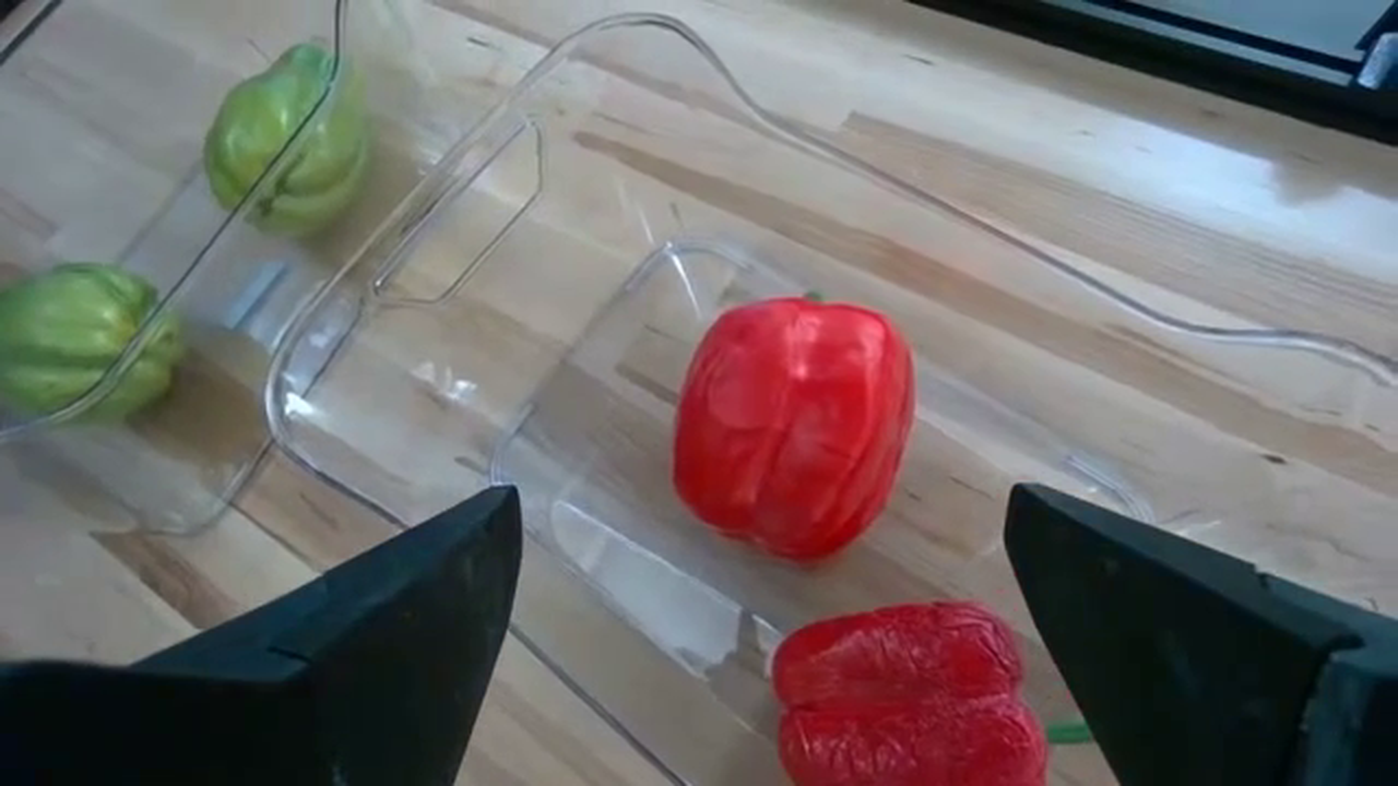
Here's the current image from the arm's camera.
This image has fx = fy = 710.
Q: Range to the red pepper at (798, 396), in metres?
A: 0.208m
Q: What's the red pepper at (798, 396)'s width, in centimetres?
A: 7.0cm
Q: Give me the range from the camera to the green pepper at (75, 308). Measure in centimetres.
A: 28.1cm
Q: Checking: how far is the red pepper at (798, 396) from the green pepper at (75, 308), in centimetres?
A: 29.2cm
